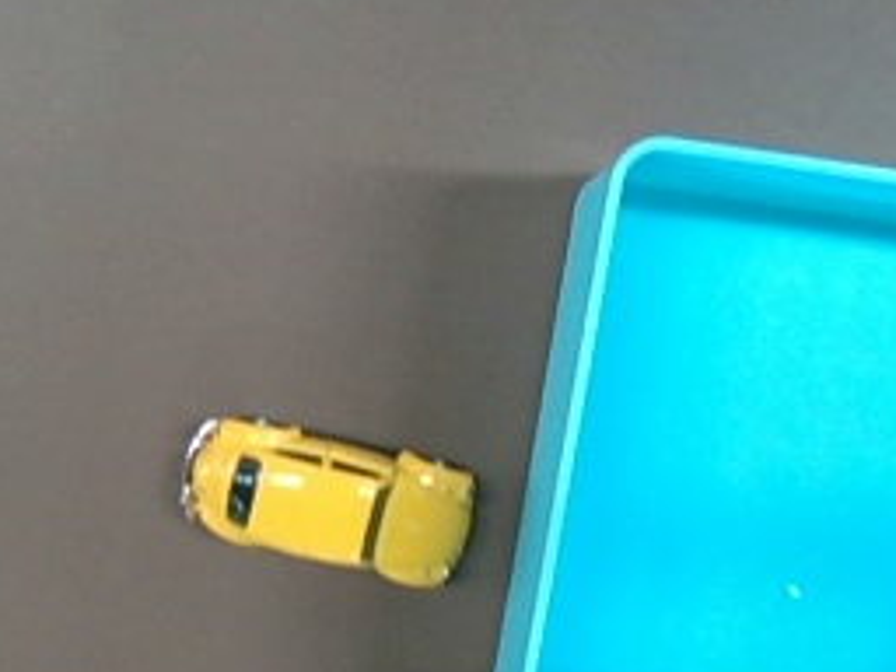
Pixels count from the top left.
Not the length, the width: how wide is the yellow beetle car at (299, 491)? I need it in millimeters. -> roughly 44 millimeters
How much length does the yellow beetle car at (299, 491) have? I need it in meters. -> 0.107 meters or so.
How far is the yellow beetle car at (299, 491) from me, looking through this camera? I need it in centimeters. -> Around 49.5 centimeters.
